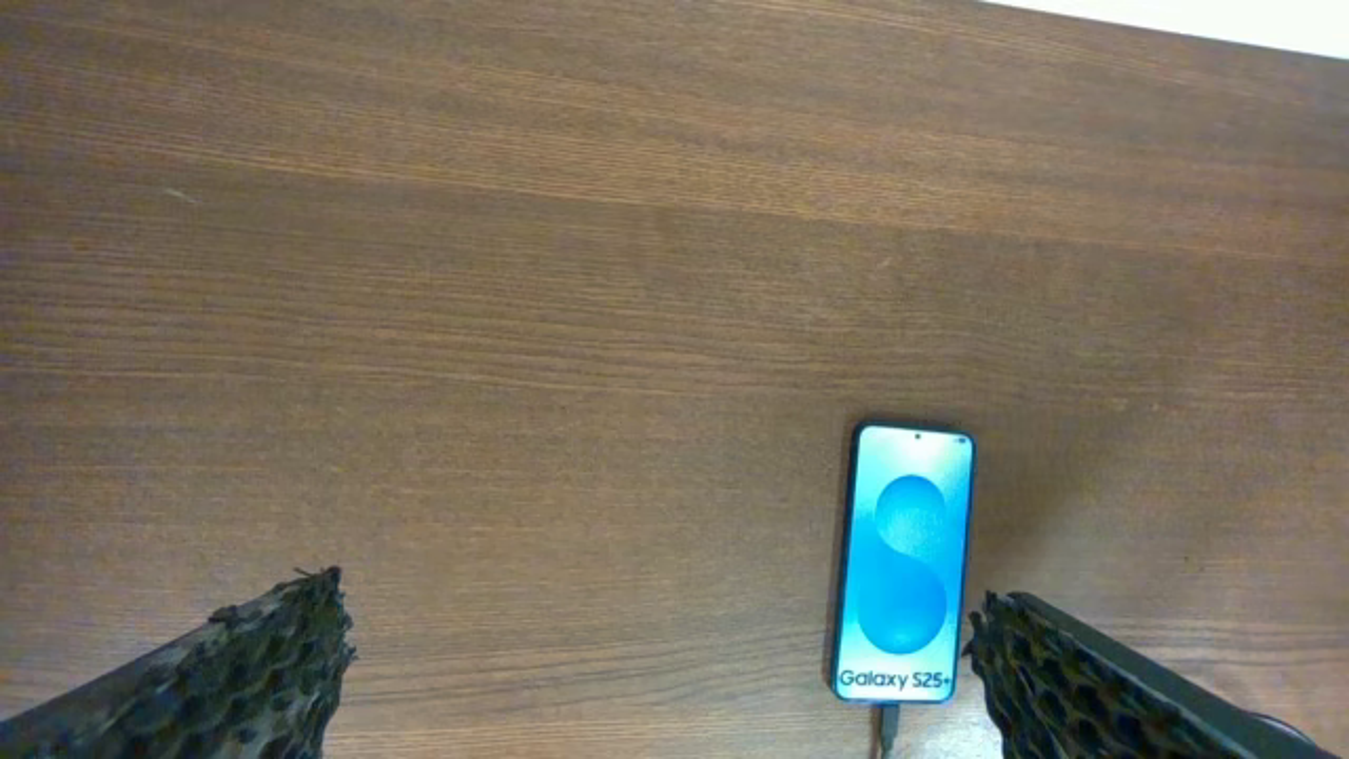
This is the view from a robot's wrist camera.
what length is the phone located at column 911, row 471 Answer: 15.6 cm.
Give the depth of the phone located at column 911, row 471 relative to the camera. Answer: 39.7 cm.
